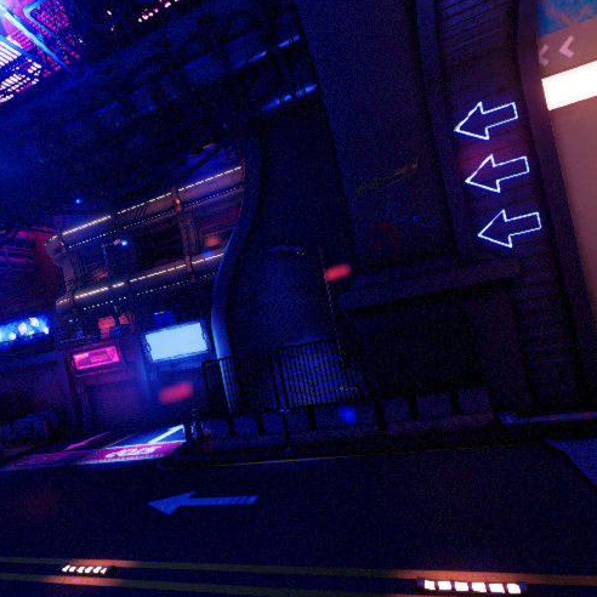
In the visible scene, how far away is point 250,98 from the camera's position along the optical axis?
41.9 feet

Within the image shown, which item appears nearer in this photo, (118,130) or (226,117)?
(226,117)

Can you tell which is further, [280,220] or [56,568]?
[280,220]

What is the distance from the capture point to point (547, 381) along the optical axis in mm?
10242

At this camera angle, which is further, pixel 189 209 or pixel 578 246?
pixel 189 209

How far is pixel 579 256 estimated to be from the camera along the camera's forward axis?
32.7ft

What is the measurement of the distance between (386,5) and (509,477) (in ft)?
35.6

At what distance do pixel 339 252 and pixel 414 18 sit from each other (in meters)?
7.03

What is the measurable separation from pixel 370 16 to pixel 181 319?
20.3 m

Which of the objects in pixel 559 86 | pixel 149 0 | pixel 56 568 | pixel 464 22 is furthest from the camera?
pixel 559 86

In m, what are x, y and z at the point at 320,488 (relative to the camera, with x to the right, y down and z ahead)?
(0.46, 4.12, 8.18)

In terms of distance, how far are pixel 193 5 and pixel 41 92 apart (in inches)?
229

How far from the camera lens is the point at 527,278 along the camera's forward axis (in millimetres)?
10436

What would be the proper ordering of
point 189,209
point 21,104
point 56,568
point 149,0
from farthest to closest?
point 189,209 → point 21,104 → point 149,0 → point 56,568

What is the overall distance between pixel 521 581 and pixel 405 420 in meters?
5.48

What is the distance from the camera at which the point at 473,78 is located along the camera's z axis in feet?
35.4

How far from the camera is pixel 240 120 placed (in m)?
13.3

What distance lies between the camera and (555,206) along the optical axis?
10123 millimetres

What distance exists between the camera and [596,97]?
10.7 meters

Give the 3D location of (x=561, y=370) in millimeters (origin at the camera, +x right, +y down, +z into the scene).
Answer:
(6514, 1851, 10174)

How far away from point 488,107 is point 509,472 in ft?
29.1

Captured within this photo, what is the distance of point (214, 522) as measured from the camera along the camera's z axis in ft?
24.2

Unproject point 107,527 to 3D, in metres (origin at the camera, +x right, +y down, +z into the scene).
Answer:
(-4.23, 5.06, 7.94)
